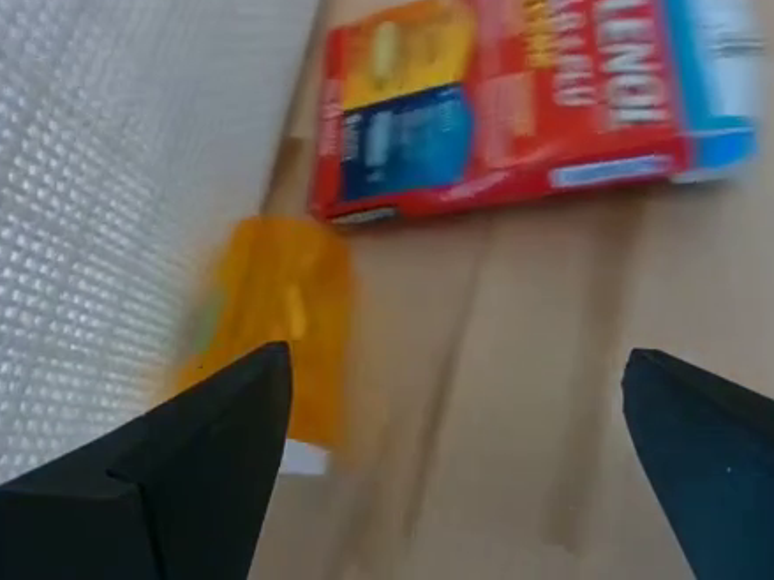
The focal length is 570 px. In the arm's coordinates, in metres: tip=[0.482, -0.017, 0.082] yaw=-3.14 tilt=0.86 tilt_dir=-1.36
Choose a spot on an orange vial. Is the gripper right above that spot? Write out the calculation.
Orange vial: at (298, 307)
Spot straight below the gripper: (495, 437)
Gap right in the image ~ -0.054 m
Gap up in the image ~ 0.036 m
Image right, in the arm's axes = (cos(yaw), sin(yaw)) = (cos(-3.14), sin(-3.14)) = (-1.000, -0.002)
Image up, in the arm's axes = (-sin(yaw), cos(yaw)) = (0.002, -1.000)
Move = gap right * image right + gap up * image up = -0.054 * (-1.000, -0.002) + 0.036 * (0.002, -1.000) = (0.054, -0.036) m
New position = tip + move = (0.482, -0.017) + (0.054, -0.036) = (0.536, -0.053) m
Length of the move = sqrt(0.054**2 + (-0.036)**2) = 0.065 m
Lined up (within 0.02 m)? 0.065 >= 0.02, so no
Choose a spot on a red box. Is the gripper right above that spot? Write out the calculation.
Red box: at (543, 76)
Spot straight below the gripper: (495, 437)
Gap right in the image ~ 0.026 m
Gap up in the image ~ 0.101 m
Image right, in the arm's axes = (cos(yaw), sin(yaw)) = (cos(-3.14), sin(-3.14)) = (-1.000, -0.002)
Image up, in the arm's axes = (-sin(yaw), cos(yaw)) = (0.002, -1.000)
Move = gap right * image right + gap up * image up = 0.026 * (-1.000, -0.002) + 0.101 * (0.002, -1.000) = (-0.026, -0.101) m
New position = tip + move = (0.482, -0.017) + (-0.026, -0.101) = (0.456, -0.118) m
Length of the move = sqrt((-0.026)**2 + (-0.101)**2) = 0.104 m
Lined up (within 0.02 m)? 0.104 >= 0.02, so no
